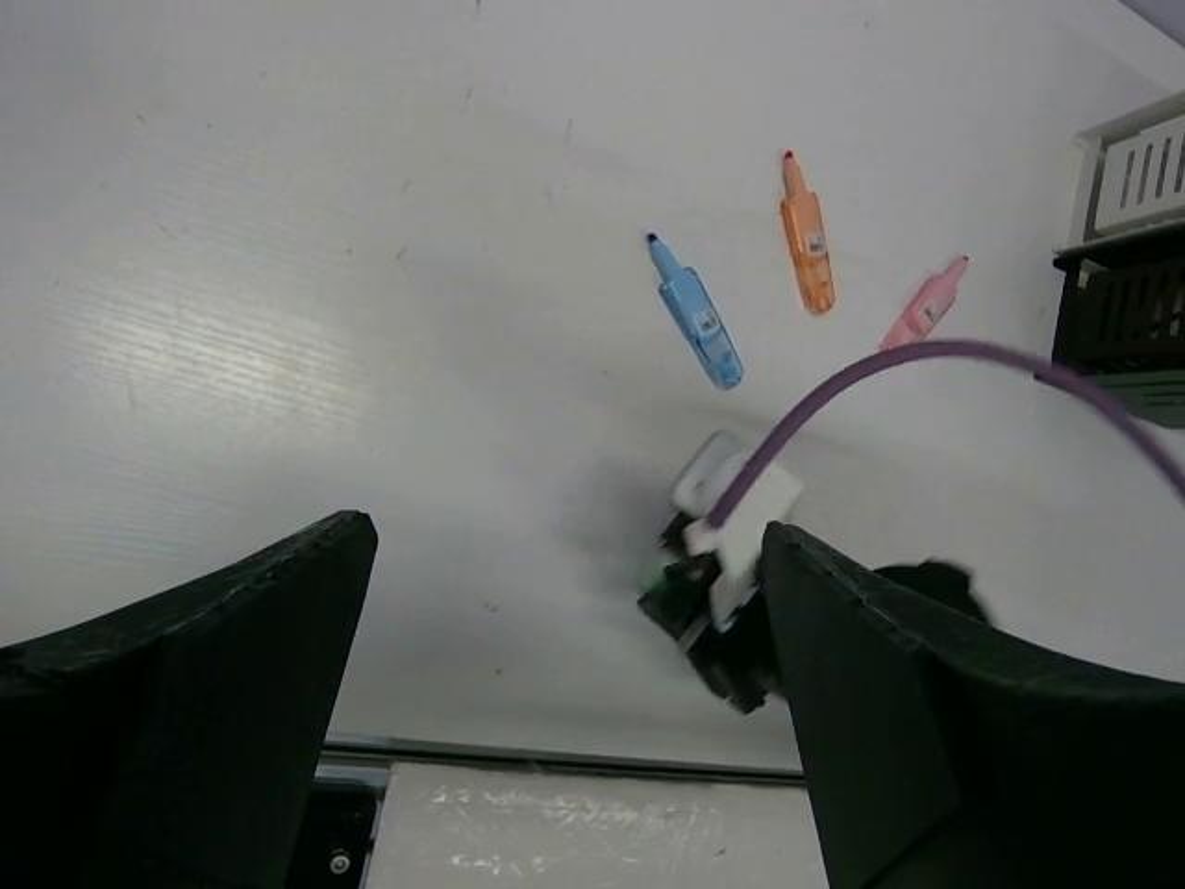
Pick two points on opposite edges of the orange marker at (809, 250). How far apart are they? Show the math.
Physical size: about 11.6 cm
Edges: (788, 150), (823, 313)
Size in pixels = sqrt((823 - 788)^2 + (313 - 150)^2) = 167 px
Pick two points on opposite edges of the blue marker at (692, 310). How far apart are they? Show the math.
Physical size: about 11.3 cm
Edges: (651, 234), (734, 386)
Size in pixels = sqrt((734 - 651)^2 + (386 - 234)^2) = 173 px
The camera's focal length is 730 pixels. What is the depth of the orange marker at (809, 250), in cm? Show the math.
Distance from the camera = focal length * physical size / size in pixels = 730 * 11.6 / 167 = 50.7 cm
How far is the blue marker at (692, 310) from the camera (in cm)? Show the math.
Distance from the camera = focal length * physical size / size in pixels = 730 * 11.3 / 173 = 47.7 cm
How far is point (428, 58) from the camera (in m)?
0.416
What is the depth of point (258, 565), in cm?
11.1
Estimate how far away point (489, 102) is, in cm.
43.0
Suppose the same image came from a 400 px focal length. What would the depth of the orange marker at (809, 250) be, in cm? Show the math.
Distance from the camera = focal length * physical size / size in pixels = 400 * 11.6 / 167 = 27.8 cm
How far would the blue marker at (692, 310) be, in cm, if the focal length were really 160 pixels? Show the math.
Distance from the camera = focal length * physical size / size in pixels = 160 * 11.3 / 173 = 10.5 cm
